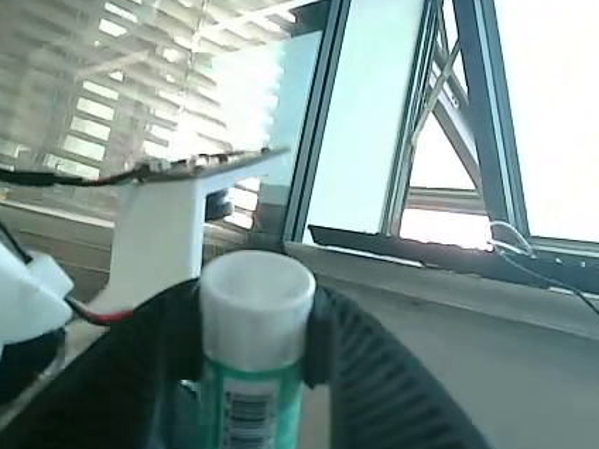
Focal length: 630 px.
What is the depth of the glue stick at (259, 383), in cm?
11.6
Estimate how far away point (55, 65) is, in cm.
65.7
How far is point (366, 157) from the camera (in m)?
0.875
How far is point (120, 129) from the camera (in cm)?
70.1
